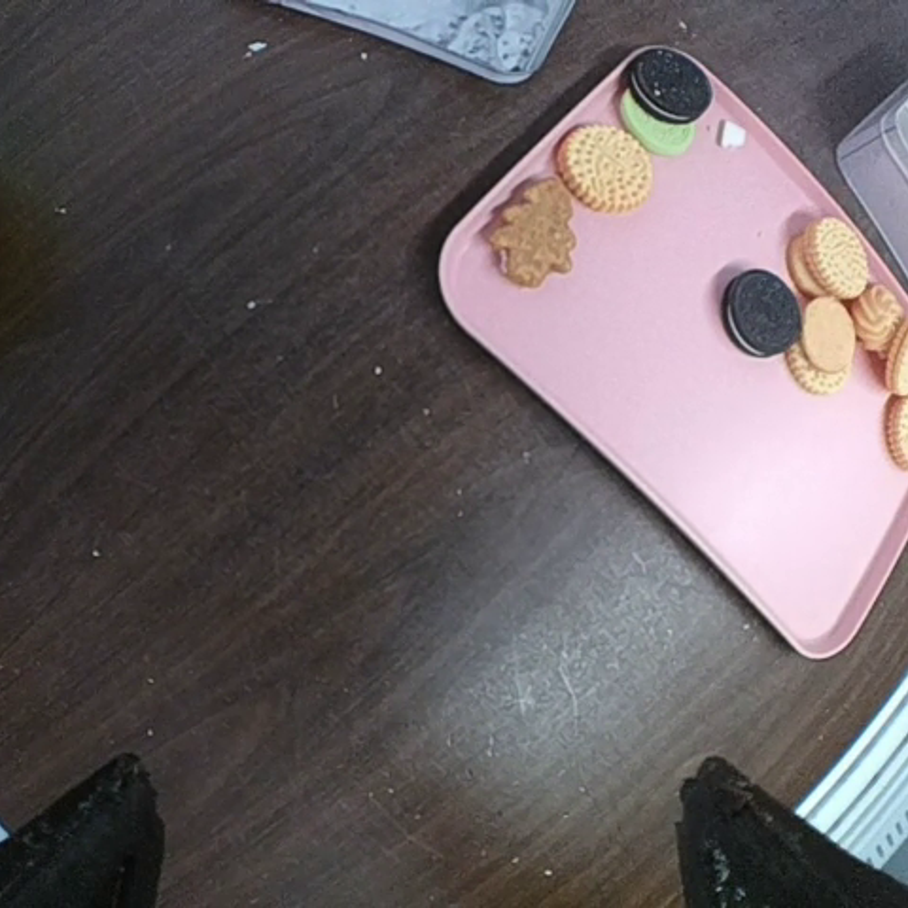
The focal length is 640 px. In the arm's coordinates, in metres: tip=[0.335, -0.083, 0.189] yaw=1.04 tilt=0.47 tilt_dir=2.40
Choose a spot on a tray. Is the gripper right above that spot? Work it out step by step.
Tray: pixel (778, 477)
Spot straight below the gripper: (374, 610)
Gap right in the image ≈ 0.210 m
Gap up in the image ≈ 0.059 m
Image right, in the arm's axes = (cos(yaw), sin(yaw)) = (cos(1.04), sin(1.04)) = (0.506, 0.862)
Image up, in the arm's axes = (-sin(yaw), cos(yaw)) = (-0.862, 0.506)
Move = gap right × image right + gap up × image up = 0.210 × (0.506, 0.862) + 0.059 × (-0.862, 0.506) = (0.055, 0.211) m
Target = tip + move = (0.335, -0.083) + (0.055, 0.211) = (0.390, 0.128) m
Length of the move = √(0.055² + 0.211²) = 0.218 m
Lined up (within 0.02 m)? 0.218 ≥ 0.02, so no
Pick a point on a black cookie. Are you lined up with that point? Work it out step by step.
Black cookie: pixel (761, 303)
Spot straight below the gripper: (374, 610)
Gap right in the image ≈ 0.194 m
Gap up in the image ≈ 0.148 m
Image right, in the arm's axes = (cos(yaw), sin(yaw)) = (cos(1.04), sin(1.04)) = (0.506, 0.862)
Image up, in the arm's axes = (-sin(yaw), cos(yaw)) = (-0.862, 0.506)
Move = gap right × image right + gap up × image up = 0.194 × (0.506, 0.862) + 0.148 × (-0.862, 0.506) = (-0.029, 0.242) m
Target = tip + move = (0.335, -0.083) + (-0.029, 0.242) = (0.306, 0.159) m
Length of the move = √((-0.029)² + 0.242²) = 0.244 m
Lined up (within 0.02 m)? 0.244 ≥ 0.02, so no
